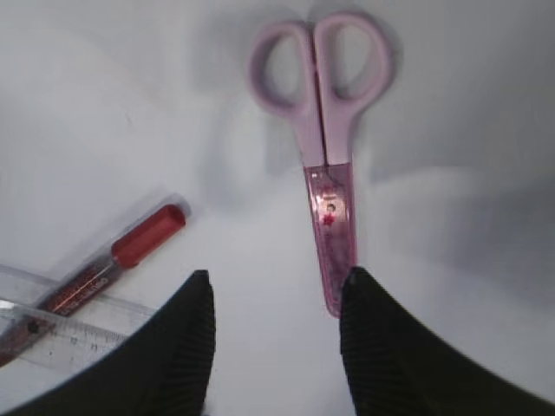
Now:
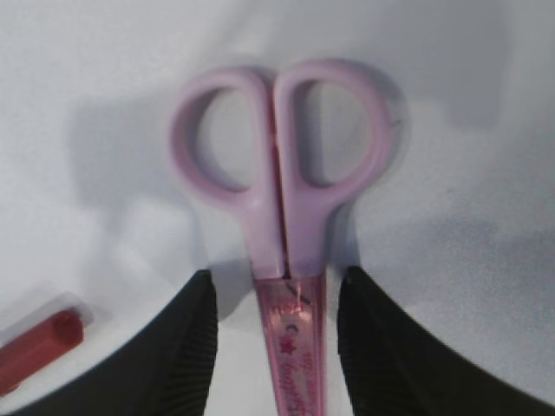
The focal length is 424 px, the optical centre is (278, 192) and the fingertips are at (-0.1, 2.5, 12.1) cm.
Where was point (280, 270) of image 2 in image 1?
[321, 160]
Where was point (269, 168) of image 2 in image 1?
[312, 87]
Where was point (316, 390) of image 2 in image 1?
[349, 252]
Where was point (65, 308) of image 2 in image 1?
[173, 203]
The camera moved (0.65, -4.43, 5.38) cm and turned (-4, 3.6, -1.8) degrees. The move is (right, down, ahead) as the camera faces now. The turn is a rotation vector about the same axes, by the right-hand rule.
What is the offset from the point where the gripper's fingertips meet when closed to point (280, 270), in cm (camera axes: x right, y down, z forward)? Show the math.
Same point in image 1: (321, 160)
Lens distortion: small
With the camera's turn undone = (321, 160) rotated by (4, -3.6, 1.8) degrees = (296, 131)
Shift in y = 131 − 270 = -139 px
Pixels from centre = 131 − 192 = -61 px
Depth = (focal length × move down − pixels from centre × move ahead) ÷ shift = (424 × (-4.43) − (-61) × 5.38) ÷ (-139) = (-1878.32 − (-328.18)) ÷ (-139) = -1550.14 ÷ (-139) = 11.2 cm
Right of the camera = (x − centre x) × depth ÷ focal length = (280 − 278) × 11.2 ÷ 424 = 0.1 cm
Down from the camera = (y − centre y) × depth ÷ focal length = (270 − 192) × 11.2 ÷ 424 = 2.1 cm
Offset = (right, down, depth) − fingertips = (0.1, 2.1, 11.2) − (-0.1, 2.5, 12.1) = (0.2, -0.4, -0.9) cm
Would closing now pinch that exact spot? yes
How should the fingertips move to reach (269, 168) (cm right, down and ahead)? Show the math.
Same point in image 1: (312, 87)
Lens distortion: small
With the camera's turn undone = (312, 87) rotated by (4, -3.6, 1.8) degrees = (289, 56)
Shift in y = 56 − 168 = -112 px
Pixels from centre = 56 − 192 = -136 px
Depth = (focal length × move down − pixels from centre × move ahead) ÷ shift = (424 × (-4.43) − (-136) × 5.38) ÷ (-112) = (-1878.32 − (-731.68)) ÷ (-112) = -1146.64 ÷ (-112) = 10.2 cm
Right of the camera = (x − centre x) × depth ÷ focal length = (269 − 278) × 10.2 ÷ 424 = -0.2 cm
Down from the camera = (y − centre y) × depth ÷ focal length = (168 − 192) × 10.2 ÷ 424 = -0.6 cm
Offset = (right, down, depth) − fingertips = (-0.2, -0.6, 10.2) − (-0.1, 2.5, 12.1) = (-0.1, -3.1, -1.9) cm
Would closing now pinch that exact spot? no
